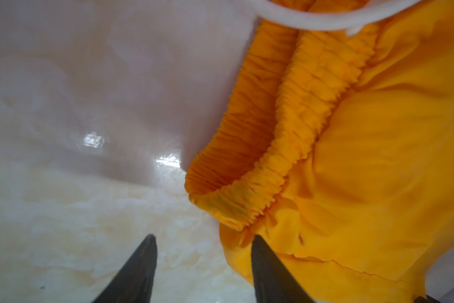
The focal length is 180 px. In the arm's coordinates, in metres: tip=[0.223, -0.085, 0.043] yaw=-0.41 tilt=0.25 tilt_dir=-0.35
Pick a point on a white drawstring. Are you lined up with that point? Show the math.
White drawstring: pixel (386, 4)
Spot straight below the gripper: (188, 195)
Gap right in the picture ≈ 0.087 m
Gap up in the picture ≈ 0.105 m
Picture right, in the arm's axes = (cos(yaw), sin(yaw)) = (cos(-0.41), sin(-0.41)) = (0.917, -0.399)
Picture up, in the arm's axes = (-sin(yaw), cos(yaw)) = (0.399, 0.917)
Move = gap right · picture right + gap up · picture up = 0.087 · (0.917, -0.399) + 0.105 · (0.399, 0.917) = (0.122, 0.062) m
Goal = tip + move = (0.223, -0.085) + (0.122, 0.062) = (0.345, -0.023) m
Length of the move = √(0.122² + 0.062²) = 0.137 m
Lined up (within 0.02 m)? 0.137 ≥ 0.02, so no
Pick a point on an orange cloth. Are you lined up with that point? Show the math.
Orange cloth: pixel (328, 168)
Spot straight below the gripper: (188, 195)
Gap right in the picture ≈ 0.076 m
Gap up in the picture ≈ 0.031 m
Picture right, in the arm's axes = (cos(yaw), sin(yaw)) = (cos(-0.41), sin(-0.41)) = (0.917, -0.399)
Picture up, in the arm's axes = (-sin(yaw), cos(yaw)) = (0.399, 0.917)
Move = gap right · picture right + gap up · picture up = 0.076 · (0.917, -0.399) + 0.031 · (0.399, 0.917) = (0.082, -0.002) m
Goal = tip + move = (0.223, -0.085) + (0.082, -0.002) = (0.305, -0.087) m
Length of the move = √(0.082² + (-0.002)²) = 0.082 m
Lined up (within 0.02 m)? 0.082 ≥ 0.02, so no
